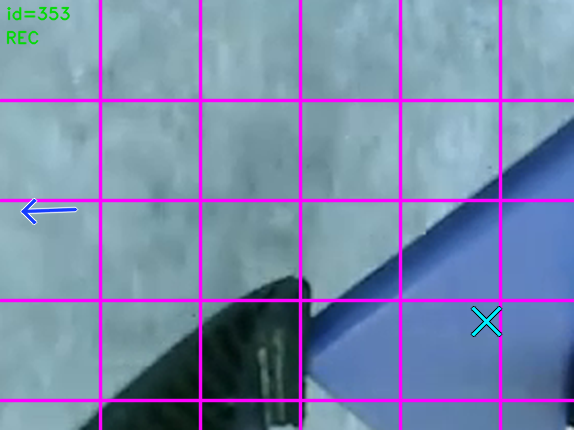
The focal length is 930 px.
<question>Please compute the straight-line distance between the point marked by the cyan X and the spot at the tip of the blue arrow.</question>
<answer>3.5 in</answer>
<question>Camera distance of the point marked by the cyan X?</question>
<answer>4.5 in</answer>
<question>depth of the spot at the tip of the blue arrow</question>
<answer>6.6 in</answer>
